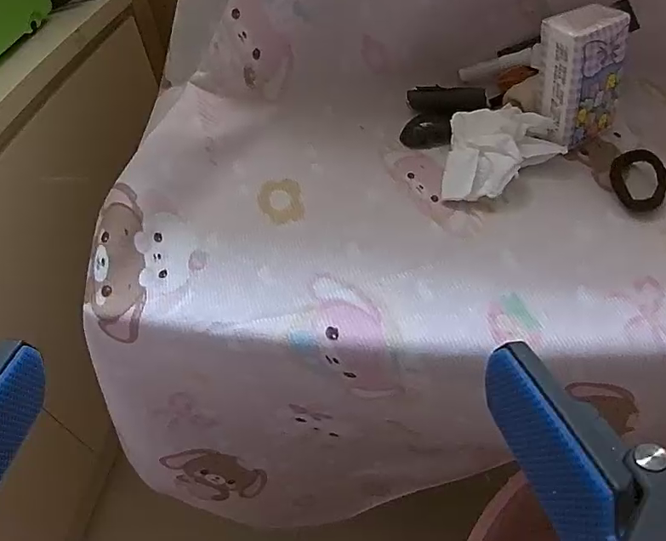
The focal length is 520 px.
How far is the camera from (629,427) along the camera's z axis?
0.235 meters

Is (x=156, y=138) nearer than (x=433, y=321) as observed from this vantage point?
No

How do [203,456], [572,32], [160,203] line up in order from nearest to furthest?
[572,32] < [160,203] < [203,456]

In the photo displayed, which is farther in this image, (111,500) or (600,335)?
(111,500)

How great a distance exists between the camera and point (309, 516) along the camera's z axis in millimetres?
450

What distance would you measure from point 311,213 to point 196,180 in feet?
0.231

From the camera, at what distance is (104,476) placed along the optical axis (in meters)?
0.589

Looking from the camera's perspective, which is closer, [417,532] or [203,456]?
[203,456]

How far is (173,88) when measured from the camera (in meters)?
0.380

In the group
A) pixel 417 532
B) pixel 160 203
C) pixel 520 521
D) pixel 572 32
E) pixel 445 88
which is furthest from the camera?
pixel 417 532

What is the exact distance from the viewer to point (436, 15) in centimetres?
29.5

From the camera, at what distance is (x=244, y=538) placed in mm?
545

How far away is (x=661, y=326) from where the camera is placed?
0.193m

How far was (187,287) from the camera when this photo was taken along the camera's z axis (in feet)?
0.788

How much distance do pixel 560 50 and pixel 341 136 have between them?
0.138 m

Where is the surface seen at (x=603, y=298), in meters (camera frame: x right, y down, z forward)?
(0.119, 0.016, 0.208)

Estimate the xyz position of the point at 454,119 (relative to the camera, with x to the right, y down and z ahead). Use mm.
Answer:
(69, -81, 276)

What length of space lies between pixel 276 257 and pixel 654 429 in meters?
0.225

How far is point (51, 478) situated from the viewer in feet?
1.589

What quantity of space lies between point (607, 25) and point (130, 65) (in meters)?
0.551

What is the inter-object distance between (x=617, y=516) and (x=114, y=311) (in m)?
0.225

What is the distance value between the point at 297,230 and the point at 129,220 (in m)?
0.089

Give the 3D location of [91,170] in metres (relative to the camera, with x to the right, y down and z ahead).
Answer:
(-0.264, -0.105, 0.521)
